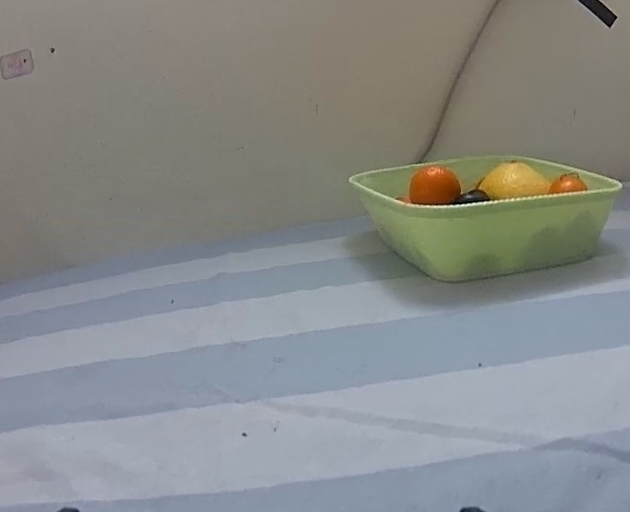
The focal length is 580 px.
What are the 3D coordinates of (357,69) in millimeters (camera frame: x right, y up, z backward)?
(40, 177, -521)

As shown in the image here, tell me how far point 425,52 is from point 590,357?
353mm

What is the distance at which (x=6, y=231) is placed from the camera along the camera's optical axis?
1.710 ft

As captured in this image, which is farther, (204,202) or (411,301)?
(204,202)

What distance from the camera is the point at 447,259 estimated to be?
0.358 metres

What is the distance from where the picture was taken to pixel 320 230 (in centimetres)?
52.2

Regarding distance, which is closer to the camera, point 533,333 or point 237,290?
point 533,333

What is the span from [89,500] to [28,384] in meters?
0.130

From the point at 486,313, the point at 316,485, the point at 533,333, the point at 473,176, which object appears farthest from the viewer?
the point at 473,176

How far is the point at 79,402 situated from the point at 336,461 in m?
0.151

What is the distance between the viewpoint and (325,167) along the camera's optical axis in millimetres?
548

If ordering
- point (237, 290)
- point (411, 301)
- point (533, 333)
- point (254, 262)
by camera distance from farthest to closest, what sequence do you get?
point (254, 262), point (237, 290), point (411, 301), point (533, 333)

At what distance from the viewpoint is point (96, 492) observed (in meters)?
0.217

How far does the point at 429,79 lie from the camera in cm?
53.1

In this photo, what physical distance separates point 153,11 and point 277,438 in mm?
409

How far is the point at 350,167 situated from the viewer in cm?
55.1

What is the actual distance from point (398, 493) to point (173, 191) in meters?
0.405

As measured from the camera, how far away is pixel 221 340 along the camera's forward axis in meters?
0.330

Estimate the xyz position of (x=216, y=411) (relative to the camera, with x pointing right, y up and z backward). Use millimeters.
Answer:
(-47, -73, -263)

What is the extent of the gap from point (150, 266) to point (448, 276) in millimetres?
260

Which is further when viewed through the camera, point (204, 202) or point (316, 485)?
point (204, 202)

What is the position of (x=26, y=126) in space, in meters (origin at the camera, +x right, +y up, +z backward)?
(-0.268, 0.136, -0.494)

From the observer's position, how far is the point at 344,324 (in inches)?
12.99
